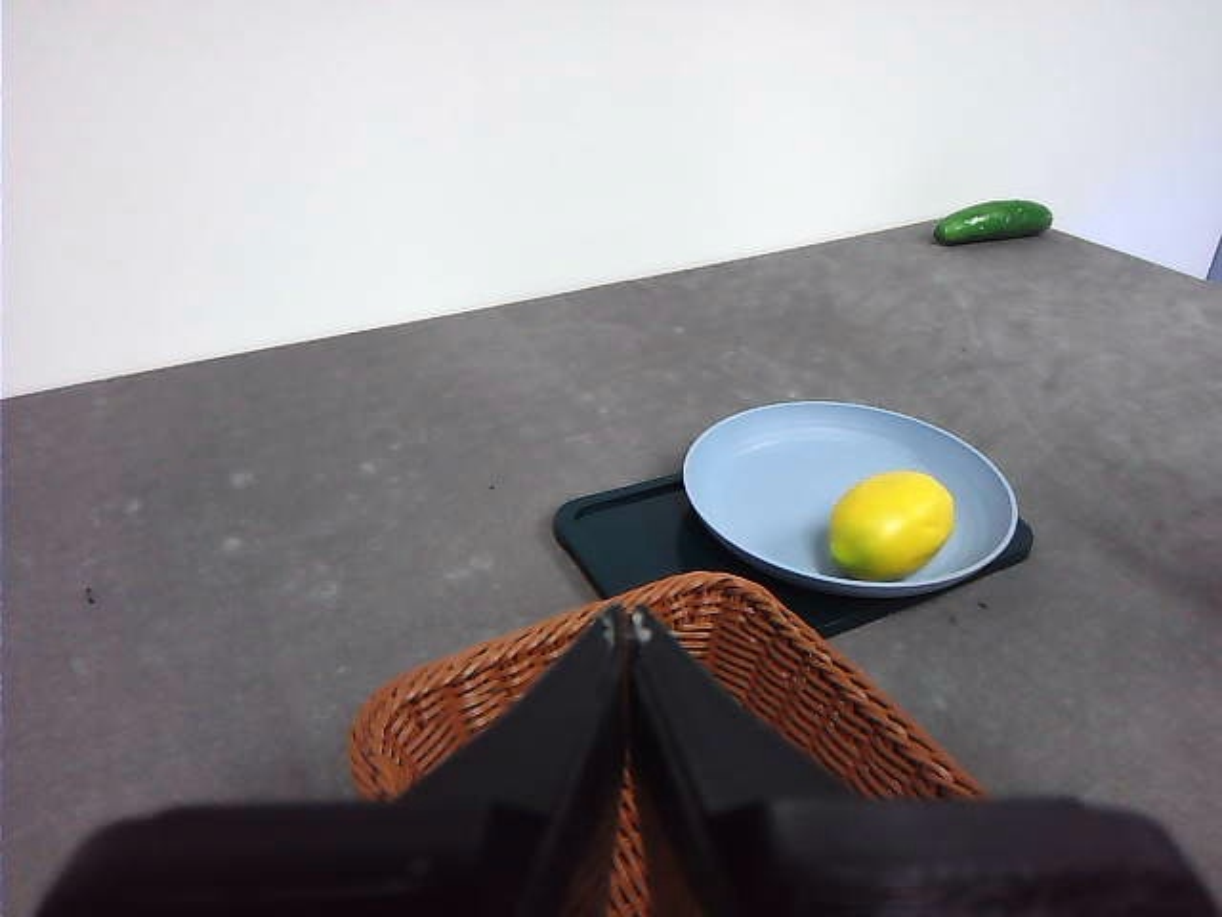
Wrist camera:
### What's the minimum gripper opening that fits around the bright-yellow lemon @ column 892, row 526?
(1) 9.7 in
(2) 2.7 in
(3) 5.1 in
(2)

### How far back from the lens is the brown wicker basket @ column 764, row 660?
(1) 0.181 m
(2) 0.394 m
(2)

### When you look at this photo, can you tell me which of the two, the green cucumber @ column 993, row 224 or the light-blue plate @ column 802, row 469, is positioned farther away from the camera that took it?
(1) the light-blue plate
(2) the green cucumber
(2)

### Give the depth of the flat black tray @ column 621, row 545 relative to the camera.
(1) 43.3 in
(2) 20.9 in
(2)

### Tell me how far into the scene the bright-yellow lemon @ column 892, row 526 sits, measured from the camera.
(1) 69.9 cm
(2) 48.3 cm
(2)

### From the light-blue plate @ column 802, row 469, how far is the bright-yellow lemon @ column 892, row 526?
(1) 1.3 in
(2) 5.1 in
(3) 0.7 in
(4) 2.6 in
(2)

